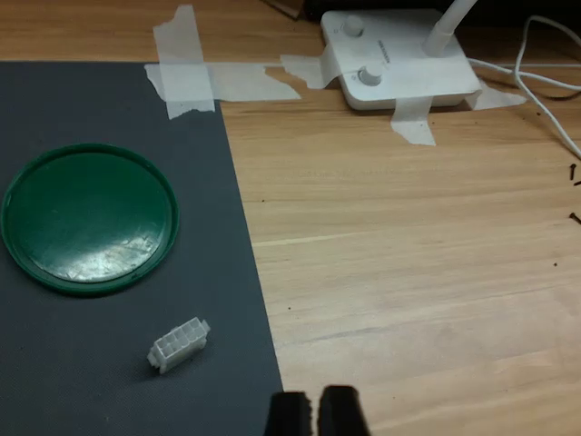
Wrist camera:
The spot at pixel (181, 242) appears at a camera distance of 0.300 m.
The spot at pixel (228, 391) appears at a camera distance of 0.269 m.
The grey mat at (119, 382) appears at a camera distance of 0.258 m.
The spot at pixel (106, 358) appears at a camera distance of 0.262 m.
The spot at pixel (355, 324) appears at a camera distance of 0.305 m.
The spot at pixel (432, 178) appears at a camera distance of 0.373 m.
